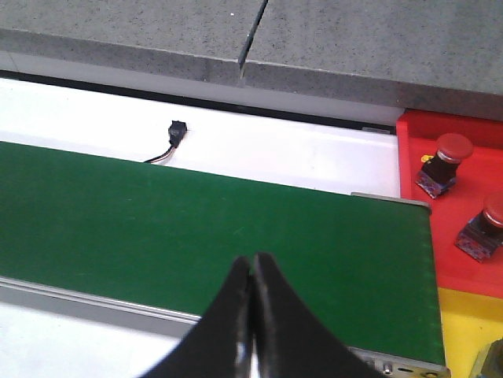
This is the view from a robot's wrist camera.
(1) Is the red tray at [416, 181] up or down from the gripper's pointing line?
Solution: You'd move down.
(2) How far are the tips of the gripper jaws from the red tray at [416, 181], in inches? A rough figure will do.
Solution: That's about 17 inches.
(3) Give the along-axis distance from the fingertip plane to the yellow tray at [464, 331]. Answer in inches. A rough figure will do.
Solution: Around 8 inches forward.
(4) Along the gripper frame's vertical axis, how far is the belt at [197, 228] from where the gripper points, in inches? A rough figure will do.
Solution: You'd move 4 inches down.
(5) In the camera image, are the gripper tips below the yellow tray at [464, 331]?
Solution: No.
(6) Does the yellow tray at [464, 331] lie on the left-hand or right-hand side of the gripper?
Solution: Looks like right.
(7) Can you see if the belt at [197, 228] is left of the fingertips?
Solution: yes
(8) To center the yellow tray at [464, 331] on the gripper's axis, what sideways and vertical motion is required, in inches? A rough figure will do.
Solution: Shift 8 inches right and 8 inches down.
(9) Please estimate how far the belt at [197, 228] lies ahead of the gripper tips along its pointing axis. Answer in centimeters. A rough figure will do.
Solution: 23 centimeters ahead.
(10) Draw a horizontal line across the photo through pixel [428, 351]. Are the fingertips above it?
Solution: Yes.
